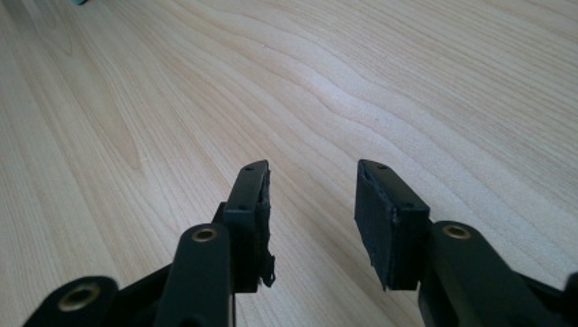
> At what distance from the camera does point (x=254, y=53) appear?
0.194m
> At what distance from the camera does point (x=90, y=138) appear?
0.199m
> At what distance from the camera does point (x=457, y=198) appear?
0.132m
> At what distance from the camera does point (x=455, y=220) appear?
0.129m
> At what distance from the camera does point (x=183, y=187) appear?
0.168m
